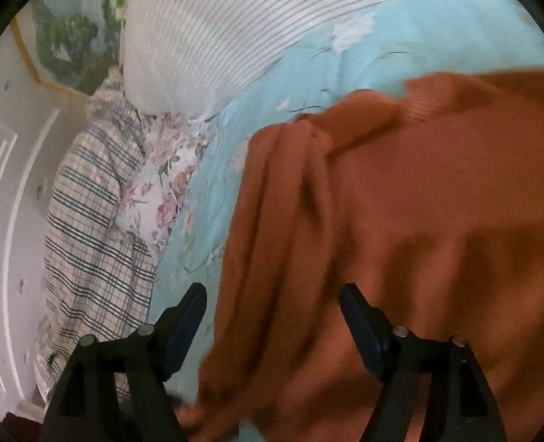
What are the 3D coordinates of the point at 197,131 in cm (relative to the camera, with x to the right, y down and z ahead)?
(-20.2, -24.6, 55.2)

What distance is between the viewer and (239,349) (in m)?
0.139

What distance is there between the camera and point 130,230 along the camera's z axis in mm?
591

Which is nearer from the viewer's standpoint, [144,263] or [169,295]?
[169,295]

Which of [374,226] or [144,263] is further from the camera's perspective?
[144,263]

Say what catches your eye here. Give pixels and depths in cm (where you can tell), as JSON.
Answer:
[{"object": "white panelled wall", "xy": [14, 206]}, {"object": "garment", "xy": [437, 206], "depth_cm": 9.7}, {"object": "flowered cloth", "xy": [163, 191], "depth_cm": 56.1}, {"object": "checked cloth", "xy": [94, 242], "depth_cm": 51.6}]

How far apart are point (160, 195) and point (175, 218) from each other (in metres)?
0.079

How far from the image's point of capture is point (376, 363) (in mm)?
62

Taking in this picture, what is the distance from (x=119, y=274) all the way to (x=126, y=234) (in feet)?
0.425

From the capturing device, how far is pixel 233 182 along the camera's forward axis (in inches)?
12.81

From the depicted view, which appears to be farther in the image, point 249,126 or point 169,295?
point 169,295

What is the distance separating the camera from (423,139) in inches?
4.00

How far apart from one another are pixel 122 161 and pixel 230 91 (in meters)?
0.443

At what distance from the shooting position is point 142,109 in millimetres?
562

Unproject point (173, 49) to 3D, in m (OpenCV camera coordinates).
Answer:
(-0.184, -0.324, 0.296)

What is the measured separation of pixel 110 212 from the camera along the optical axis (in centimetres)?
56.9

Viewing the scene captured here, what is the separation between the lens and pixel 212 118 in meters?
0.500

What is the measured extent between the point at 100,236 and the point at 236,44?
63.1 cm
